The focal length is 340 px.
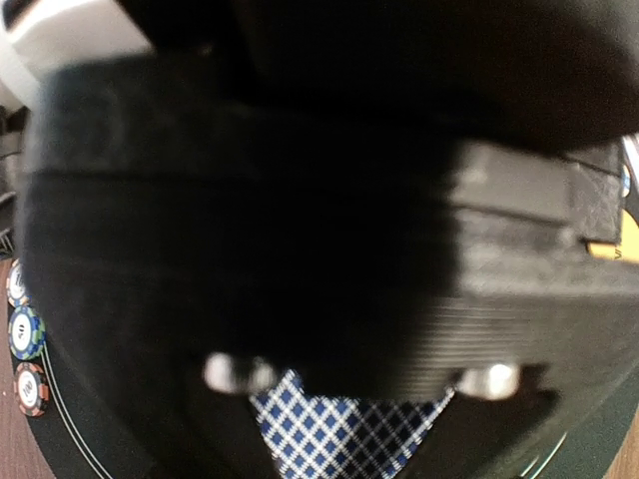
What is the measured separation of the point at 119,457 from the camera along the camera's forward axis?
14.8 centimetres

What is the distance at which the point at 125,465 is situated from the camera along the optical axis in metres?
0.15

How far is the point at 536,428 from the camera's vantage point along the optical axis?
2.8 centimetres

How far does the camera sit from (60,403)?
0.16 meters

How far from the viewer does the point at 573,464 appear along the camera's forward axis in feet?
0.40

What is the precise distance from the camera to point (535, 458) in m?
0.13

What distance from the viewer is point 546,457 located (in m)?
0.13

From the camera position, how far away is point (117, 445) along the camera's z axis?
0.495 feet

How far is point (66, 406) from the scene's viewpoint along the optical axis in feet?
0.53
